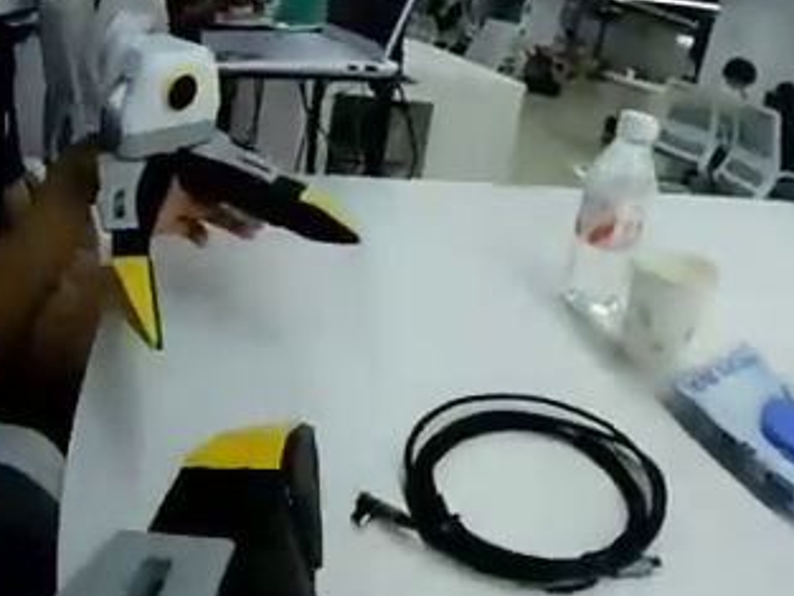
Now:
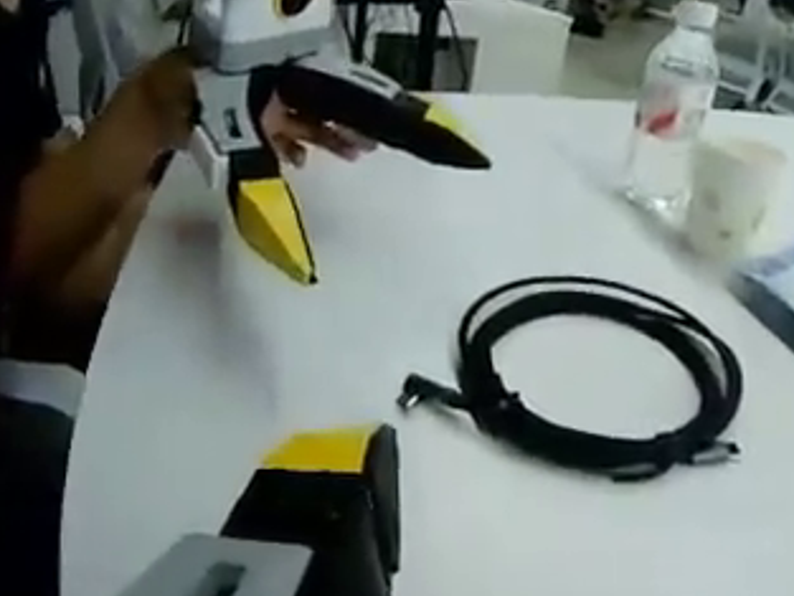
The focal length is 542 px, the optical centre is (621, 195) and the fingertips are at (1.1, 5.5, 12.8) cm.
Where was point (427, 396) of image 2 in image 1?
[378, 515]
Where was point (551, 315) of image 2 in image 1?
[490, 433]
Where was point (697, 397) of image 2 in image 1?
[625, 514]
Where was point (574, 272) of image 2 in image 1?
[511, 389]
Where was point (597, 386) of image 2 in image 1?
[532, 502]
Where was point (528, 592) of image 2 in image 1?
out of view
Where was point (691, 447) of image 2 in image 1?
[618, 562]
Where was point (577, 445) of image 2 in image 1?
[512, 562]
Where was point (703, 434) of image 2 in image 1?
[630, 550]
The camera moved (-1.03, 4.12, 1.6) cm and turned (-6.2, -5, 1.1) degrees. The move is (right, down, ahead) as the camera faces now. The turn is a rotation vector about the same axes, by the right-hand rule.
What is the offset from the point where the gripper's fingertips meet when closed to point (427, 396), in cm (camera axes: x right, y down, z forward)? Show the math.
In image 1: (378, 515)
Lens distortion: too large to triangulate
Depth by eye ≈ 20.5 cm
Right of the camera ≈ -8.1 cm
Down from the camera ≈ 8.4 cm
From the fingertips = (right, down, depth) - fingertips = (-8.1, 8.4, 20.5) - (1.1, 5.5, 12.8) = (-9.2, 2.9, 7.7) cm
Between the fingers? no
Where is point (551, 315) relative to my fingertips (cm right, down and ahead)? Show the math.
In image 1: (490, 433)
Lens distortion: too large to triangulate
Depth by eye ≈ 29.0 cm
Right of the camera ≈ -3.8 cm
Down from the camera ≈ 6.6 cm
From the fingertips = (right, down, depth) - fingertips = (-3.8, 6.6, 29.0) - (1.1, 5.5, 12.8) = (-4.9, 1.1, 16.2) cm
Between the fingers? no
